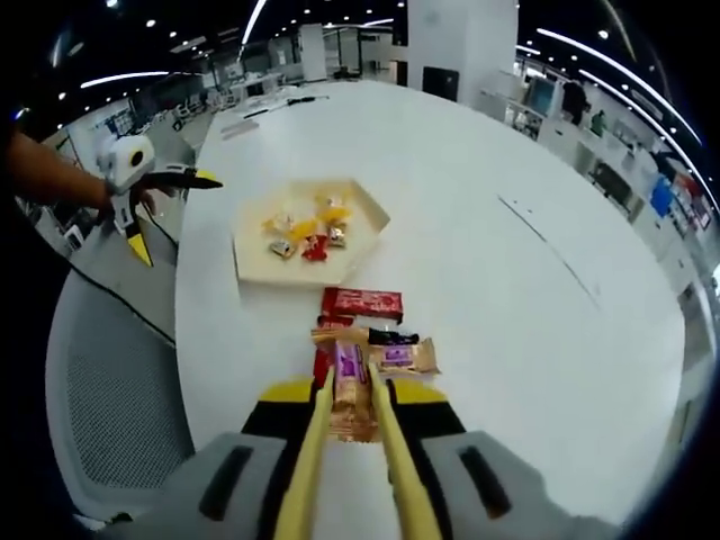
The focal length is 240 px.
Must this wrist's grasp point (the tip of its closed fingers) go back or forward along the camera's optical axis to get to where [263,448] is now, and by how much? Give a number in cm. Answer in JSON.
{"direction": "back", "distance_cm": 7.7}

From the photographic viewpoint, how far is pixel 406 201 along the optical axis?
36.6 cm

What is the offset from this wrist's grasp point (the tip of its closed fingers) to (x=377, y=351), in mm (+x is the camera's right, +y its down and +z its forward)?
(8, 14, 78)

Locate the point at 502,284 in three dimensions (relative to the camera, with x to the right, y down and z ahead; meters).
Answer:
(0.191, 0.011, 0.266)

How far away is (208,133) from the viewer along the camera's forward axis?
0.798m

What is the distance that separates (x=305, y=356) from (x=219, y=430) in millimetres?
129

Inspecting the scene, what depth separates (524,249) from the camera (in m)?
0.301

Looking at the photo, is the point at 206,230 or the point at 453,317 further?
the point at 206,230

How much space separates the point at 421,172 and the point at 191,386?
1.675ft

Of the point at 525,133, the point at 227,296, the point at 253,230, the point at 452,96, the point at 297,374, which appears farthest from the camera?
the point at 525,133

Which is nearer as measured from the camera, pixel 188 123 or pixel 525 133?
pixel 525 133

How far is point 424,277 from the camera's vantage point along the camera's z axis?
278 mm

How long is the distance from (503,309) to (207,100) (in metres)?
6.697

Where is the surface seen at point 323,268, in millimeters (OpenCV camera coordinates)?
(-39, -8, 283)

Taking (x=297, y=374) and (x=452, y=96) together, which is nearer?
(x=297, y=374)

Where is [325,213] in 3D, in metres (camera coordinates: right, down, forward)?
(-0.041, -0.084, 0.312)

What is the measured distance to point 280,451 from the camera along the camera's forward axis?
2.00 inches

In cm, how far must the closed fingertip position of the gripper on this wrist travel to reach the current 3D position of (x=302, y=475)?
8.7

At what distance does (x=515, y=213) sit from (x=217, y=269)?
19.96 inches

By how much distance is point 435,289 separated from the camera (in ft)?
0.877

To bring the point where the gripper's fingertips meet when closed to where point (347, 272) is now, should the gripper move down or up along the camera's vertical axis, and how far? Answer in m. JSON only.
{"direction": "up", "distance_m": 0.058}

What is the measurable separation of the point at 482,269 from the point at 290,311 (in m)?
0.246

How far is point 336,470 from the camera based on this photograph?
0.157 meters

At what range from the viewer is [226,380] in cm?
20.9

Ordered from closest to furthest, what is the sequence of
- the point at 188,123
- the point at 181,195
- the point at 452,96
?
1. the point at 181,195
2. the point at 452,96
3. the point at 188,123

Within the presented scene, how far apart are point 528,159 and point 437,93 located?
223.8 centimetres

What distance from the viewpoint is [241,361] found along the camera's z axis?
0.730ft
